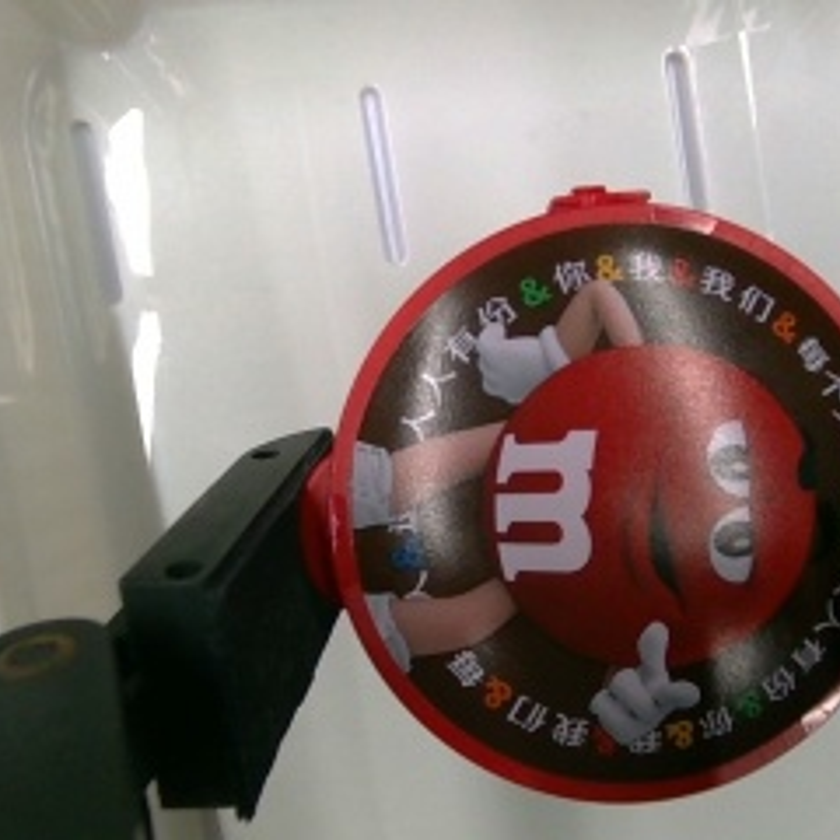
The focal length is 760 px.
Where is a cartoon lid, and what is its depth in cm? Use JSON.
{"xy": [621, 526], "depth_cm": 7.8}
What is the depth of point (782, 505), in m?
0.08
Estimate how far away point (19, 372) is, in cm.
13.5
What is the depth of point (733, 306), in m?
0.08
